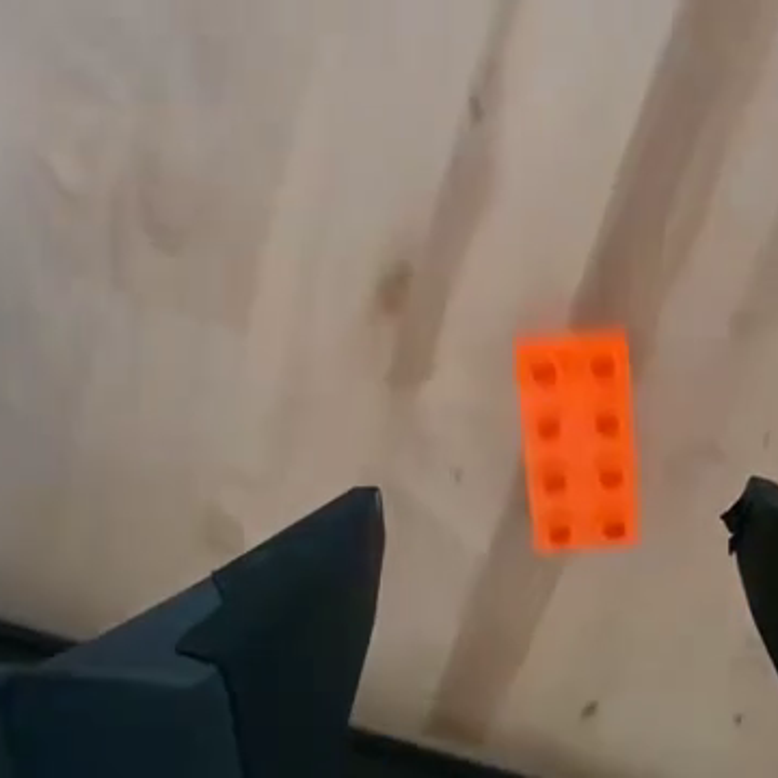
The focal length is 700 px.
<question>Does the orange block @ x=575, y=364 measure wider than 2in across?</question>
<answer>Nope</answer>
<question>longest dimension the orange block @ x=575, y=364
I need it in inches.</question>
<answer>2.6</answer>
